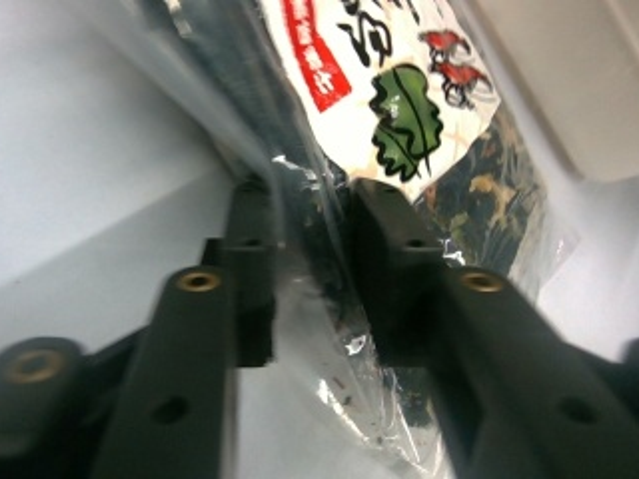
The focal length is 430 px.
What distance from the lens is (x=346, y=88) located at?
0.096 metres

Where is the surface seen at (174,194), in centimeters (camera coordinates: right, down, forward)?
(-3.7, -1.1, 10.6)

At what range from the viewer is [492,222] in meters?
0.126

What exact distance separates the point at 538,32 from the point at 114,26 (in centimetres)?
20.5

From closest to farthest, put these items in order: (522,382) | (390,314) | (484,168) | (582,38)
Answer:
(522,382), (390,314), (484,168), (582,38)

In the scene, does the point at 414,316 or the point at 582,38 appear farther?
the point at 582,38

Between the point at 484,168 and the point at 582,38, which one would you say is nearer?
the point at 484,168

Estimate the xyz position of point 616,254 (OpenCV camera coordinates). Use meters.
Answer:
(0.174, 0.009, 0.268)

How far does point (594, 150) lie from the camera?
23.8 centimetres

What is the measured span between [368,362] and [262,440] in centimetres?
3.3

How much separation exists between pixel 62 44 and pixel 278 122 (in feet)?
0.198

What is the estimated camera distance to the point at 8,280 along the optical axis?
0.079 m

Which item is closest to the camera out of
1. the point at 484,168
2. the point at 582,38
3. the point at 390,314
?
the point at 390,314

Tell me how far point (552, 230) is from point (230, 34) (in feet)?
0.659

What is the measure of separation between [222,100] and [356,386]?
2.63 inches

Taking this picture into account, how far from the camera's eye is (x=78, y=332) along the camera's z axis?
0.085 metres

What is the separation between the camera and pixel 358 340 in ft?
0.309

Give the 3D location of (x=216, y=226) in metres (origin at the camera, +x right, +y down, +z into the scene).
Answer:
(-0.027, -0.003, 0.112)

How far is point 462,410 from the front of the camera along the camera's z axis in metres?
0.063

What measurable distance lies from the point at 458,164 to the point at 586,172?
0.170m

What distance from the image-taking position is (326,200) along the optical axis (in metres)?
0.090

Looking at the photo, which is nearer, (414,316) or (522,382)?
(522,382)

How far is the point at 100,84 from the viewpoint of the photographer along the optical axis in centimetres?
10.2
